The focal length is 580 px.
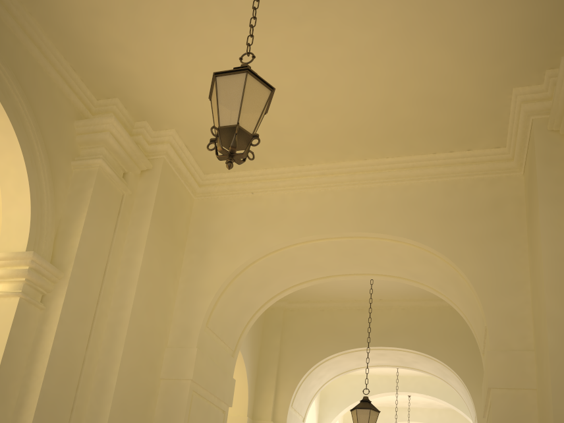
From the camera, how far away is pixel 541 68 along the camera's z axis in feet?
20.9

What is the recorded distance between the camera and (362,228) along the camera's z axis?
7.62 meters

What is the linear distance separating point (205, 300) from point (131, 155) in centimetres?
207

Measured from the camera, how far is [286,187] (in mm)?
8235

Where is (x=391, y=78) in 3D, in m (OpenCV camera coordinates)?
(1.20, -1.42, 6.70)

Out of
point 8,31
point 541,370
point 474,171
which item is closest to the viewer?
point 541,370

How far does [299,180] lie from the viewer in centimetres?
817

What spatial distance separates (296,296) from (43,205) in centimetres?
653

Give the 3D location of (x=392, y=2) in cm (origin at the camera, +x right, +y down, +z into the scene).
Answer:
(104, -193, 591)

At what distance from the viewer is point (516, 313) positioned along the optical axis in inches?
255

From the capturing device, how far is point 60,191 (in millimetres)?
6782

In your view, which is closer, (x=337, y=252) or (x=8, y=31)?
(x=8, y=31)

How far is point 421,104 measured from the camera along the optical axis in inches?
275

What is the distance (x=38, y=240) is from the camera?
20.4ft

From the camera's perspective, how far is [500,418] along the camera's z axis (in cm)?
589

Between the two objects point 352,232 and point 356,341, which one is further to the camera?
point 356,341

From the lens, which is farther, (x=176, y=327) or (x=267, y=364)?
(x=267, y=364)

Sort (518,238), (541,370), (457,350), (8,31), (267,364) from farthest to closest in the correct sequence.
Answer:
(267,364)
(457,350)
(518,238)
(8,31)
(541,370)

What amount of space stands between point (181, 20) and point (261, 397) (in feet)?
24.7

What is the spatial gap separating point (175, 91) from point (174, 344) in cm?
316

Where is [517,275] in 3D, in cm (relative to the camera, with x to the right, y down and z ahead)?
(273, 74, 671)

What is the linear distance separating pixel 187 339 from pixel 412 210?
3.37 meters

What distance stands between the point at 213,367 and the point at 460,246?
3.60 metres
